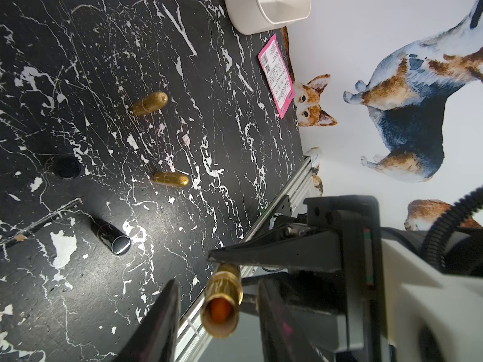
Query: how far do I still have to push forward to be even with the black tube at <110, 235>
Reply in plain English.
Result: The along-axis distance from the fingertips to the black tube at <110, 235> works out to 10.0 centimeters.
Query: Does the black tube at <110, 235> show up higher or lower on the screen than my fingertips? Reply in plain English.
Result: The black tube at <110, 235> is higher in the shot.
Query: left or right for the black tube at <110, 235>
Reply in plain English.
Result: Relative to my fingers, the black tube at <110, 235> is on my left.
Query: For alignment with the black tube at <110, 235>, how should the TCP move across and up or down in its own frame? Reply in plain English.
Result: In the tool frame, pointing the fingers straight at the black tube at <110, 235> calls for a shift of 11.5 centimeters left and 5.8 centimeters down.
